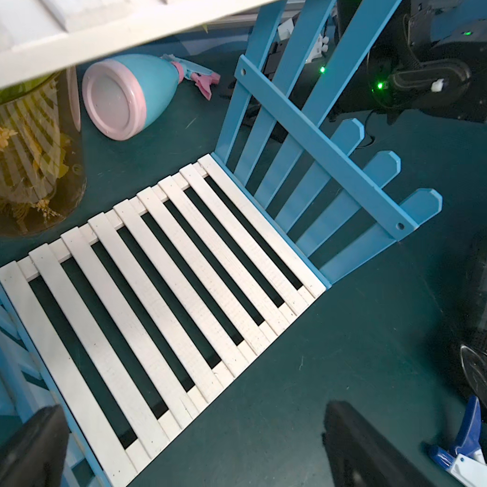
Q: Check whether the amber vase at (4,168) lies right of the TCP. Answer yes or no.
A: No
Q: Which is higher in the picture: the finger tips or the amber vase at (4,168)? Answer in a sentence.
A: The amber vase at (4,168) is higher in the picture.
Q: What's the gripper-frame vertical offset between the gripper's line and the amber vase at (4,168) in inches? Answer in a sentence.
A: In the tool frame, the up-or-down offset from the tool line to the amber vase at (4,168) is 0.4 inches up.
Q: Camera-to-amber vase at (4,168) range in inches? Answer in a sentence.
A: The z-distance from the camera to the amber vase at (4,168) is 9.4 inches.
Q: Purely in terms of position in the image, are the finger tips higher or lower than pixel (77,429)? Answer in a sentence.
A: The finger tips are higher in the image.
